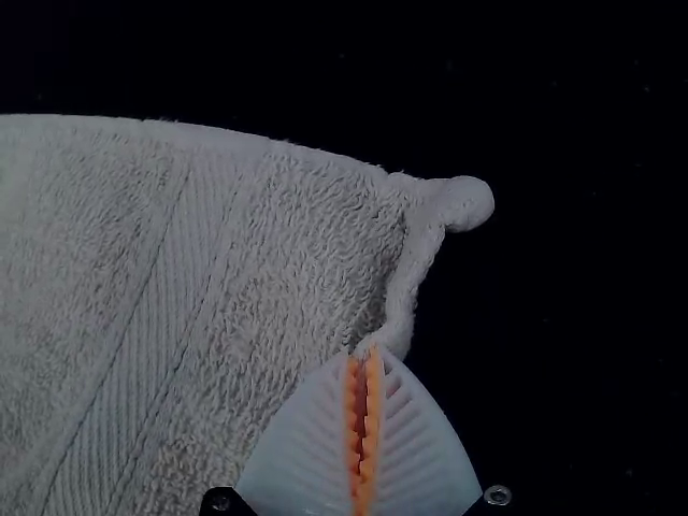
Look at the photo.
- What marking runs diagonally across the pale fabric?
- A flat woven band with fine parallel ribs runs across it.
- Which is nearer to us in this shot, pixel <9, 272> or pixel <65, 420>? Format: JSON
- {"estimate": "pixel <65, 420>"}
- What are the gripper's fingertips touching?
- The edge of a towel.
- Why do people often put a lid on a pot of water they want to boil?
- The lid traps heat, so the water boils sooner.
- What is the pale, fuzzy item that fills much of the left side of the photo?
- It is a light-coloured terry cloth towel.
